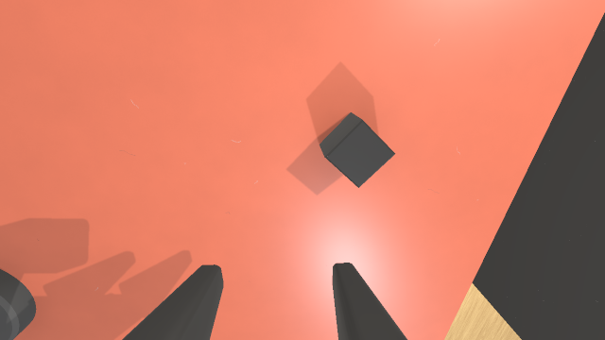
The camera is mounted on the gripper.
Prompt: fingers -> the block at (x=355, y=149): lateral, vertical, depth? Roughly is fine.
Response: Should be 45 millimeters to the right, 16 millimeters up and 95 millimeters forward.

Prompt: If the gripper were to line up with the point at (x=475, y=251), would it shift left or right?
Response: Confirmed: right.

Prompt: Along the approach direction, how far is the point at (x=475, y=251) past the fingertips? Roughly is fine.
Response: 132 millimeters or so.

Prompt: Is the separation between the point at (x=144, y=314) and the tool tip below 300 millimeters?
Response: yes

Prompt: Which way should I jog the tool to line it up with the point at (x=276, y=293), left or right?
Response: Should be left.

